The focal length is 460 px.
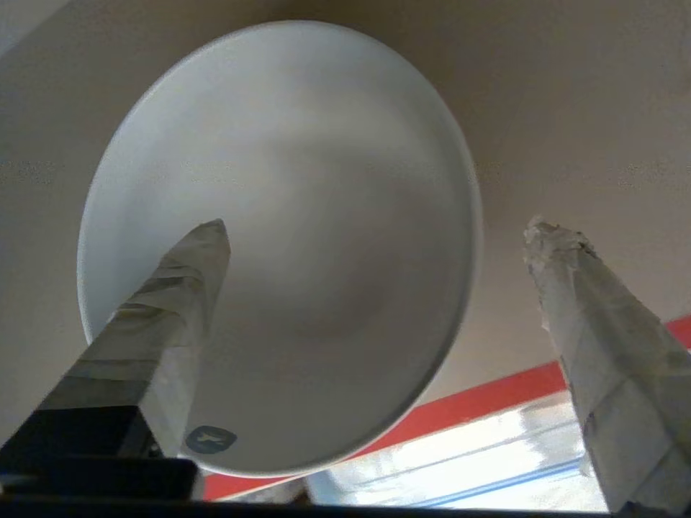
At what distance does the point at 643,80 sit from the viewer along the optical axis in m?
0.143

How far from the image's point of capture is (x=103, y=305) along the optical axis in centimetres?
14.1

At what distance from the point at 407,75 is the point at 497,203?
0.058 metres

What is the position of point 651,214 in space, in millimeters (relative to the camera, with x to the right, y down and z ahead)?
(92, -13, 137)

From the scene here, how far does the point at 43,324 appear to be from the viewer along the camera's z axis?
23.1cm

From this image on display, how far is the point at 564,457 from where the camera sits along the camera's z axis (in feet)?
1.007

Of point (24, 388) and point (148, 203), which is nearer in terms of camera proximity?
point (148, 203)

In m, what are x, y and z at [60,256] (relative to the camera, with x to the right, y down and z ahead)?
(-0.146, -0.001, 0.234)

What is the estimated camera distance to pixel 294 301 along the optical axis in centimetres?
16.3

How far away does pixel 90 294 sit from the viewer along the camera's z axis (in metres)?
0.140

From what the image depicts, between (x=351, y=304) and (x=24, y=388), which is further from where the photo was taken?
(x=24, y=388)

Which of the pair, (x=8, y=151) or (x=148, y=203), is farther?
(x=8, y=151)

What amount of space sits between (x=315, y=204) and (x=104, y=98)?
0.149 meters

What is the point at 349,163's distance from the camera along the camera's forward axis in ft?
0.511

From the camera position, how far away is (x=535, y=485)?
31.3cm

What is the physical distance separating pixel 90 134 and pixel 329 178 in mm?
152

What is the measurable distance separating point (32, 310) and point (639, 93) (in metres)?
0.281

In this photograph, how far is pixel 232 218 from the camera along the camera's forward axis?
0.559 feet

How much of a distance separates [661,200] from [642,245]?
0.048 feet

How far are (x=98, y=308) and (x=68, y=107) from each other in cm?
16.1

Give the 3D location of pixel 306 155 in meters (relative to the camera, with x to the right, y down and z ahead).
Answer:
(-0.014, -0.036, 0.161)
